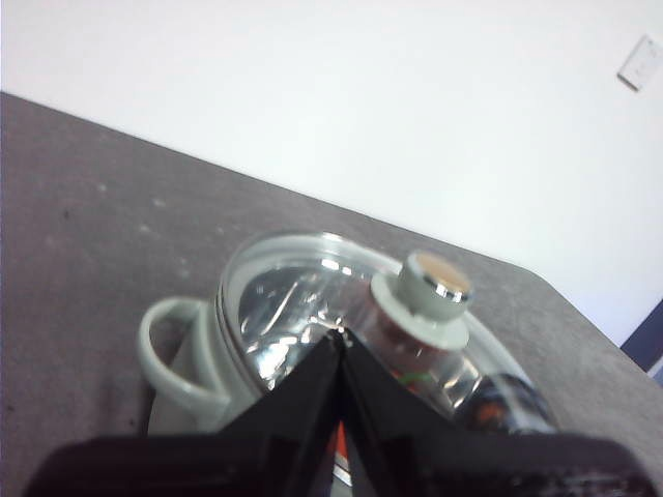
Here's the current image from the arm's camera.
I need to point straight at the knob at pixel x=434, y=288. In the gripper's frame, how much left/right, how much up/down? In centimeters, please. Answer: right: 5.4cm; down: 4.3cm
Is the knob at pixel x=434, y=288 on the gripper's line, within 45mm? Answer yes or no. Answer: no
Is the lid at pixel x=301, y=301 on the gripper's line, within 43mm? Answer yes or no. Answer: no
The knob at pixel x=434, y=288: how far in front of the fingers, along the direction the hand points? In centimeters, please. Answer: 12.7cm
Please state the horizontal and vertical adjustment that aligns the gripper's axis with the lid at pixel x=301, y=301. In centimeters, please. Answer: left: 2.9cm; down: 9.6cm
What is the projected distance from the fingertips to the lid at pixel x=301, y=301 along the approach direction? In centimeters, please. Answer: 21.5cm
